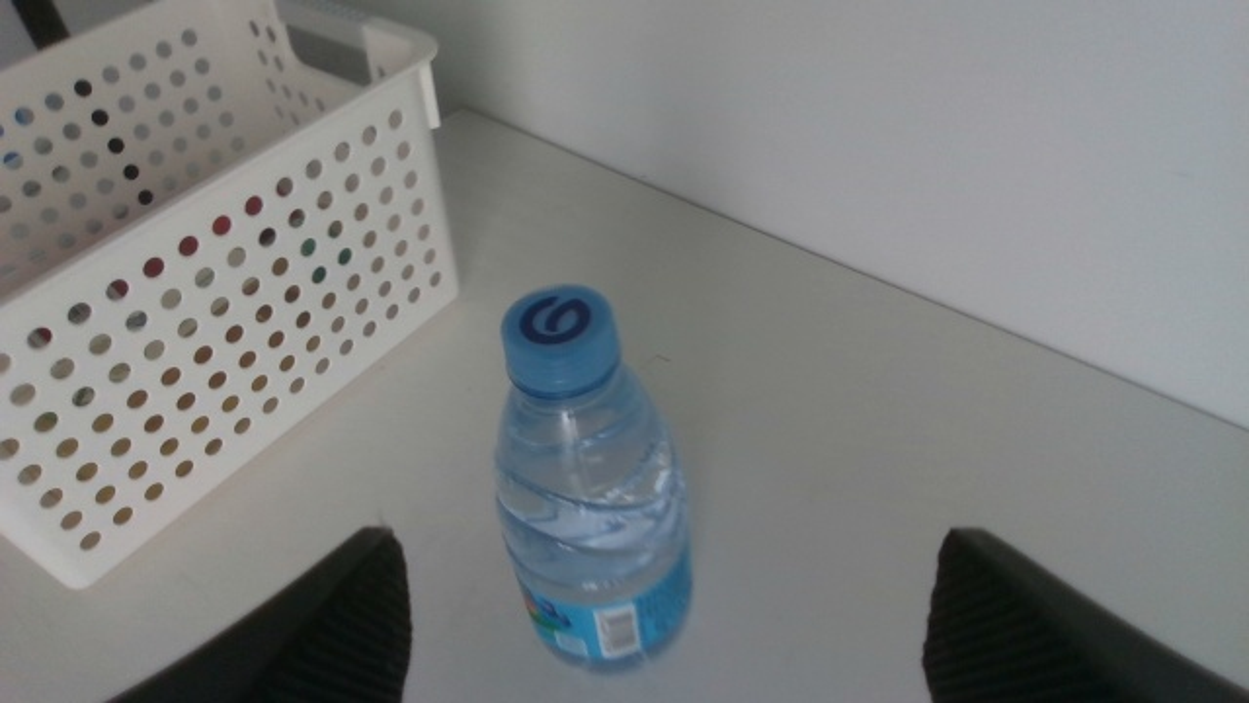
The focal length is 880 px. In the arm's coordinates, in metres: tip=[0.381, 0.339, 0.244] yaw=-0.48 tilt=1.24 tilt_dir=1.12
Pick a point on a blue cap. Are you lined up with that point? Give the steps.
Blue cap: pixel (561, 342)
Going straight down, the gripper lands: below the image
Gap right in the image ≈ -0.027 m
Gap up in the image ≈ 0.108 m
Image right, in the arm's axes = (cos(yaw), sin(yaw)) = (cos(-0.48), sin(-0.48)) = (0.887, -0.462)
Image up, in the arm's axes = (-sin(yaw), cos(yaw)) = (0.462, 0.887)
Move = gap right · image right + gap up · image up = -0.027 · (0.887, -0.462) + 0.108 · (0.462, 0.887) = (0.026, 0.108) m
Target = tip + move = (0.381, 0.339) + (0.026, 0.108) = (0.407, 0.447) m
Distance to move = √(0.026² + 0.108²) = 0.111 m
Lined up (within 0.02 m)? 0.111 ≥ 0.02, so no
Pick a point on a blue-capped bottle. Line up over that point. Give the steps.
Blue-capped bottle: pixel (588, 469)
Going straight down, the gripper lands: below the image
Gap right in the image ≈ -0.024 m
Gap up in the image ≈ 0.100 m
Image right, in the arm's axes = (cos(yaw), sin(yaw)) = (cos(-0.48), sin(-0.48)) = (0.887, -0.462)
Image up, in the arm's axes = (-sin(yaw), cos(yaw)) = (0.462, 0.887)
Move = gap right · image right + gap up · image up = -0.024 · (0.887, -0.462) + 0.100 · (0.462, 0.887) = (0.025, 0.100) m
Target = tip + move = (0.381, 0.339) + (0.025, 0.100) = (0.406, 0.439) m
Distance to move = √(0.025² + 0.100²) = 0.103 m
Already lined up (within 0.02 m)? 0.103 ≥ 0.02, so no
